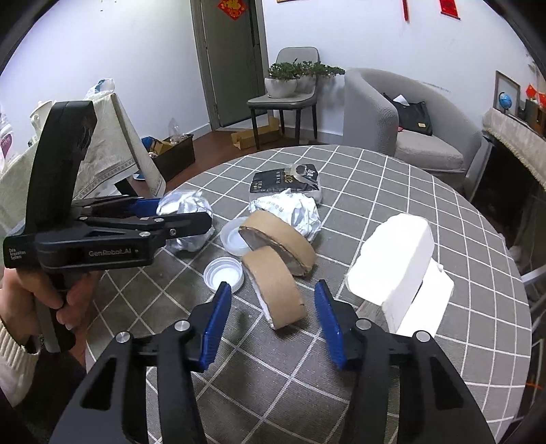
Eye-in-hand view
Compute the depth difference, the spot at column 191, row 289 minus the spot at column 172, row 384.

11.3 cm

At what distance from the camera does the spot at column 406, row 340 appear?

6.7 cm

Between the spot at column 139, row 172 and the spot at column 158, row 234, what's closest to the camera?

the spot at column 158, row 234

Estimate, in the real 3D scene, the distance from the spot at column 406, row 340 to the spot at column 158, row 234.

14.5 cm

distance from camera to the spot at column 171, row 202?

17.7 cm

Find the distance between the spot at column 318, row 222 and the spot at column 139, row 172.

67.0 cm

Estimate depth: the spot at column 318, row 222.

17.0 cm

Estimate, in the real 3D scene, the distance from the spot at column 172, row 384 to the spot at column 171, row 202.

16.3 cm

